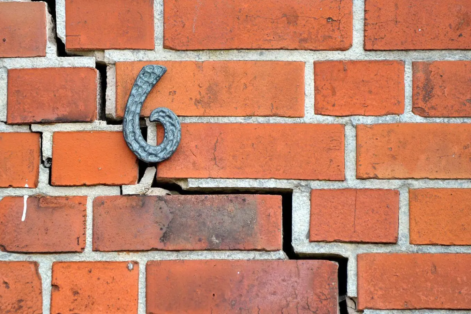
Longest visible extent of the orange brick at (219, 88), in cm?
23.2 centimetres
What's the physical length of the displaced brick at (187, 222), in cm?
23.4 centimetres
